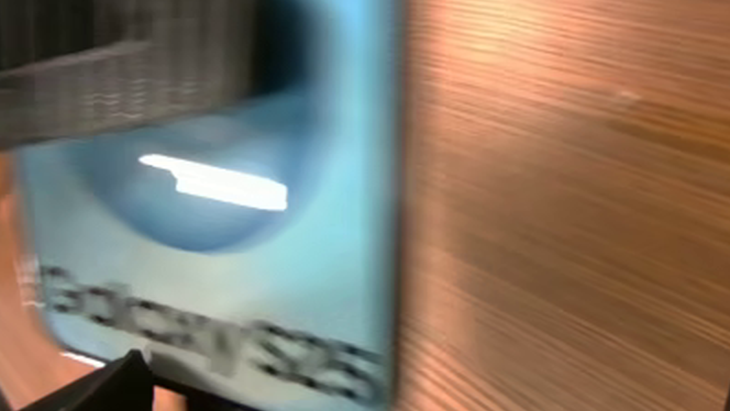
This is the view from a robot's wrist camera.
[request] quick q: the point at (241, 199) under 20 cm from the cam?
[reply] yes
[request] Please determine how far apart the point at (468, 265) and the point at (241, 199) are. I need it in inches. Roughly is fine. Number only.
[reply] 8
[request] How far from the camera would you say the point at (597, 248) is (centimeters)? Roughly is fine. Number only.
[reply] 23
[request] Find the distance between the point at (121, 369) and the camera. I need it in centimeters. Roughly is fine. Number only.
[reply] 9
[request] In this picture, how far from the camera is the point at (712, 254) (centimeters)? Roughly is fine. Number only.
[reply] 20
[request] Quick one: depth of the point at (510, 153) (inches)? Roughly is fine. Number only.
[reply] 10
